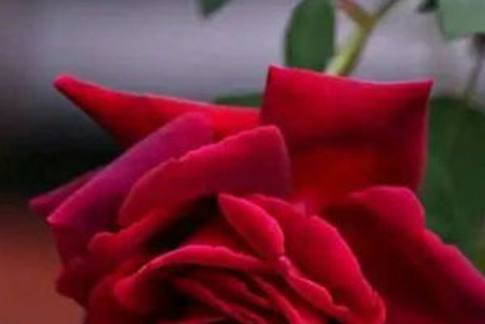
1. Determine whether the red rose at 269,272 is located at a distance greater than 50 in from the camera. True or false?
false
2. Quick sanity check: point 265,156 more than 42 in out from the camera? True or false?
false
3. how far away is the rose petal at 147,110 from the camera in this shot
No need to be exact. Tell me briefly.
25 in or so.
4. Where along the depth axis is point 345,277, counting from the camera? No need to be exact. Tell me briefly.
The camera is 25 in from point 345,277.
